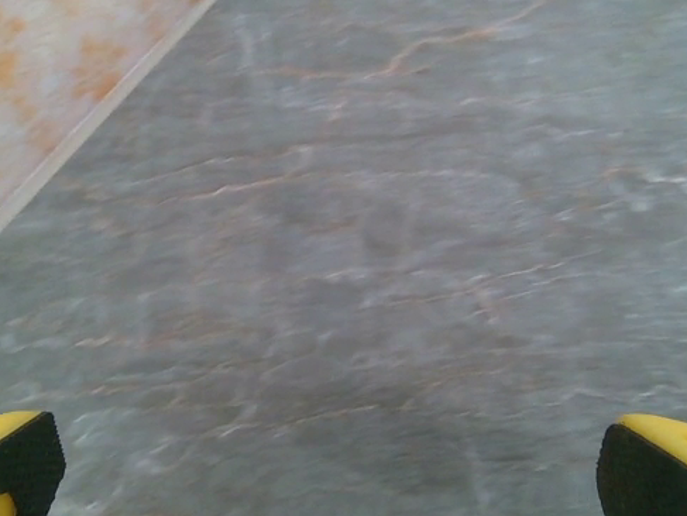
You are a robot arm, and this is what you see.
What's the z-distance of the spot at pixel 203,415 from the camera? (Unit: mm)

199 mm.

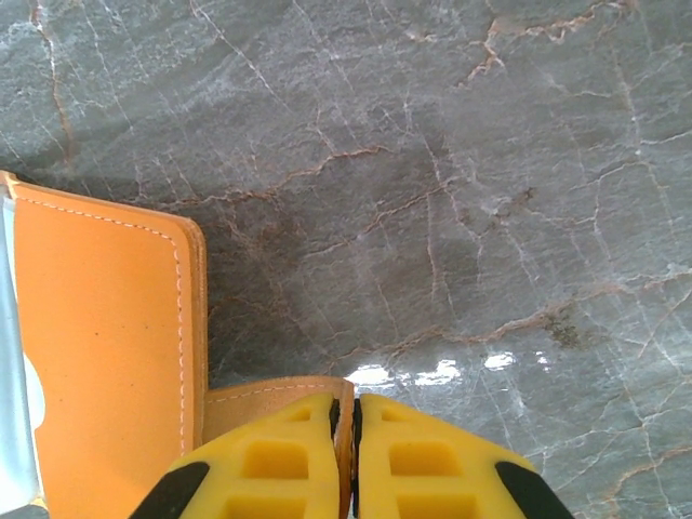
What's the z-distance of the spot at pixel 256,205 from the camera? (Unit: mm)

109 mm.

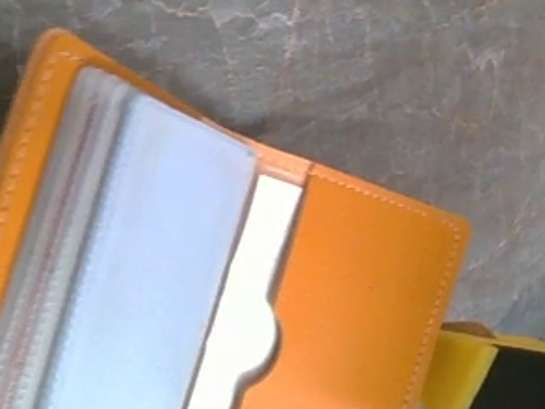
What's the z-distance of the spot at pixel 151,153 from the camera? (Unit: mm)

144 mm.

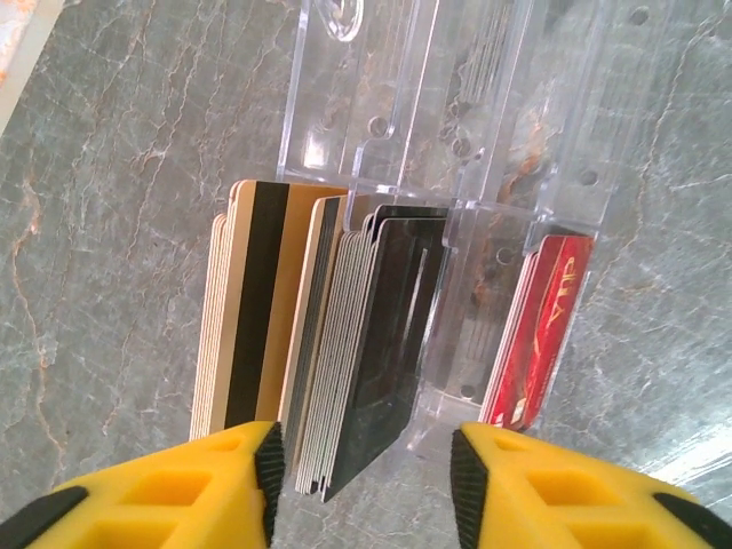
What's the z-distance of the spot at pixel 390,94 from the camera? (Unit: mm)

207 mm.

